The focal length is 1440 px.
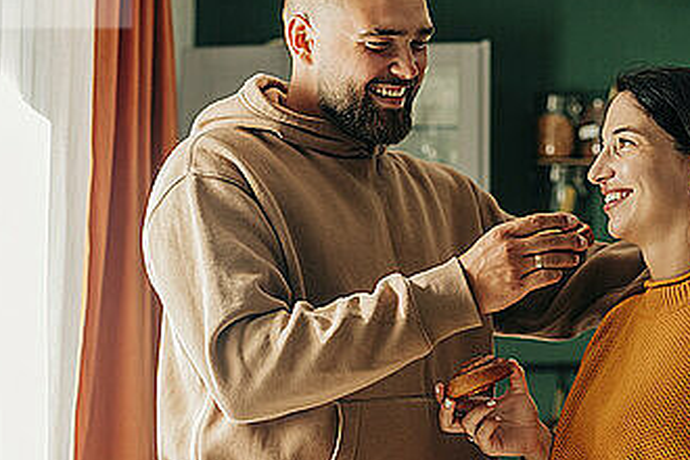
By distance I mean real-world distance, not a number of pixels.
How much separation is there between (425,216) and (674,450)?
0.57 meters

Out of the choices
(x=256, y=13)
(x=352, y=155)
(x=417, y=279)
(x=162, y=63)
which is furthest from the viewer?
(x=256, y=13)

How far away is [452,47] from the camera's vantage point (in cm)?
419

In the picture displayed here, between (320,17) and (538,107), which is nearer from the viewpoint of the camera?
(320,17)

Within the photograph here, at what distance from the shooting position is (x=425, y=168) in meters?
2.17

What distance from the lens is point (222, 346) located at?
5.53 ft

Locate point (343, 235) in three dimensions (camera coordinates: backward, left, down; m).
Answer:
(-1.94, 0.00, 0.01)

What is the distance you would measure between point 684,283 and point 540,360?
242 centimetres

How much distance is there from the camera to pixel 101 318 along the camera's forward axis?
11.0 ft

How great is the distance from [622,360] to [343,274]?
0.38 meters

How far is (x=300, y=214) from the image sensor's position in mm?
1905

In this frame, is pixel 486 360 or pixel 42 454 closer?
pixel 486 360

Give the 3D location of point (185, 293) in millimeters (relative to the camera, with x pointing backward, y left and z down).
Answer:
(-1749, 192, 77)

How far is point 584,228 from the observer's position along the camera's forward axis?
1808 mm

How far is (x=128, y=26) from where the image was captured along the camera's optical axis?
3554 mm

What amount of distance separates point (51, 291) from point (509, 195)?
1747mm

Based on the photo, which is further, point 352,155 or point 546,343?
point 546,343

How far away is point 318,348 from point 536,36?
2.94 meters

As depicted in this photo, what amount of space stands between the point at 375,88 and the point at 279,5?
103 inches

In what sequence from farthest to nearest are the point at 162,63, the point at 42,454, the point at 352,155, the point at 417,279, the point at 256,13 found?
1. the point at 256,13
2. the point at 162,63
3. the point at 42,454
4. the point at 352,155
5. the point at 417,279

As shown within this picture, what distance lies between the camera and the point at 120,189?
347cm

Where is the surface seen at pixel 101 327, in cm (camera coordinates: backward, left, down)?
(-336, 56, 22)

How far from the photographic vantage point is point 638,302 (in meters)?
1.91
